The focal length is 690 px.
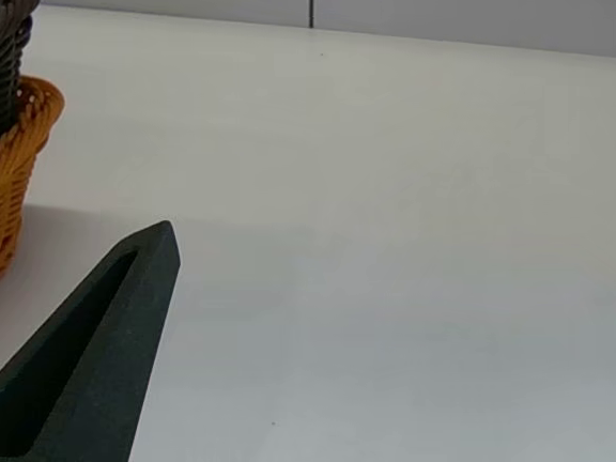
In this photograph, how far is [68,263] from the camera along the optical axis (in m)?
0.410

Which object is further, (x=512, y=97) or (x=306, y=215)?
(x=512, y=97)

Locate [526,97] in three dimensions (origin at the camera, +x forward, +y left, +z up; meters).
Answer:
(0.605, -0.196, 0.118)

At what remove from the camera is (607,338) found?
1.181 ft

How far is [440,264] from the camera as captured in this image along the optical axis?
1.353 ft

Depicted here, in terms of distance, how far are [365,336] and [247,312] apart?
0.214ft

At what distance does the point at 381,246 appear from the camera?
42.6 centimetres

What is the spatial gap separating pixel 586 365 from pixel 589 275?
0.078 meters

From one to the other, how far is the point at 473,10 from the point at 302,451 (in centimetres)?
52.6

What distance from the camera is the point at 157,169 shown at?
0.493 meters

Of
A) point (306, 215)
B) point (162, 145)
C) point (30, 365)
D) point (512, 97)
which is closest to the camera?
point (30, 365)

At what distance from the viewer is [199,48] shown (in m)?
0.671

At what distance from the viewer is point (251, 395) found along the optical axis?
1.081ft

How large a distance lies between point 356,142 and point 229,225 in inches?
5.44

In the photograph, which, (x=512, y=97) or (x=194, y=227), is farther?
(x=512, y=97)

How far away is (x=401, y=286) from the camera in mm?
396

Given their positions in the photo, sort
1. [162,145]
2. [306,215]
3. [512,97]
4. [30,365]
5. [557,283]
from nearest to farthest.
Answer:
[30,365], [557,283], [306,215], [162,145], [512,97]

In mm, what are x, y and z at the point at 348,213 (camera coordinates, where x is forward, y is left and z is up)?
(453, -27, 11)

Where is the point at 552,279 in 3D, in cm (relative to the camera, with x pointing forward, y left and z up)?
(40.0, -14.7, -2.9)

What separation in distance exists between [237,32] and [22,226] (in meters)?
0.345

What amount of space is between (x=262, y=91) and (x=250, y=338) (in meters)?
0.293

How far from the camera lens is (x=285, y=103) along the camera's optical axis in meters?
0.581

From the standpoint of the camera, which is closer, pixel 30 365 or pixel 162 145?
pixel 30 365
